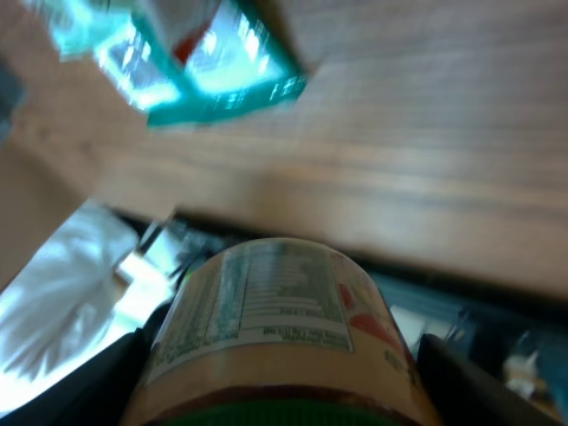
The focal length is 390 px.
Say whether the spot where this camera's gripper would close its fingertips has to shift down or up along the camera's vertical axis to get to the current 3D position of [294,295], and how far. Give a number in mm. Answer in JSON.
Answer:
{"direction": "up", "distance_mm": 18}

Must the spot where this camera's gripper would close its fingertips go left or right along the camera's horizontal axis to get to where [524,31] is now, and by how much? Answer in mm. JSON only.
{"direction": "right", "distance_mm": 81}

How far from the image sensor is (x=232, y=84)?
0.21 m

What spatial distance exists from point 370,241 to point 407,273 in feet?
0.15

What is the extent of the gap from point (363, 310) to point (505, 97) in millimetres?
119

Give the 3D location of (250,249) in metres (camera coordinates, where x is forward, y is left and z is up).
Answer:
(0.105, 0.009, -0.010)

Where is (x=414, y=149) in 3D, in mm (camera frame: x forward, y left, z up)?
(200, -68, 33)

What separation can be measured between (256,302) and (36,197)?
0.81 meters

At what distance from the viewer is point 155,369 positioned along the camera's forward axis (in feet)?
0.24

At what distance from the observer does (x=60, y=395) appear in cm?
6.2

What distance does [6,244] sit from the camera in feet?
2.32

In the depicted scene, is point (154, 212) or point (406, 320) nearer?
point (406, 320)

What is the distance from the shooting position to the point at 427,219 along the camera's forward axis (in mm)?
247

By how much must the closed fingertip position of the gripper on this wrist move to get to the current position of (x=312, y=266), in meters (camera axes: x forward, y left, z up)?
(-0.002, -0.008, 0.022)

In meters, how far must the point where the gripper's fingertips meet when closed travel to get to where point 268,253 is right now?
0.03

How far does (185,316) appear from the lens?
0.278ft

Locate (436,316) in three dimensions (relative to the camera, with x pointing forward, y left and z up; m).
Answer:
(0.322, -0.128, -0.087)

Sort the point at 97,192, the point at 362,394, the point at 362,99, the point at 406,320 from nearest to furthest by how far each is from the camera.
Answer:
the point at 362,394
the point at 362,99
the point at 406,320
the point at 97,192

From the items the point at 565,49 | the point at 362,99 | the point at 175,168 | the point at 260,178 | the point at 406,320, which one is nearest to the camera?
the point at 565,49

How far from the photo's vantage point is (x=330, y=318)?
0.245 ft

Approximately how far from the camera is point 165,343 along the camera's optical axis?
8.0cm

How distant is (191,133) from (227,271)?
241 millimetres

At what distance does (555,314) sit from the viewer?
0.26 meters

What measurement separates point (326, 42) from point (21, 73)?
0.37 m

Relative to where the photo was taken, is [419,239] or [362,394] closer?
[362,394]

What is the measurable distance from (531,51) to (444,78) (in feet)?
0.11
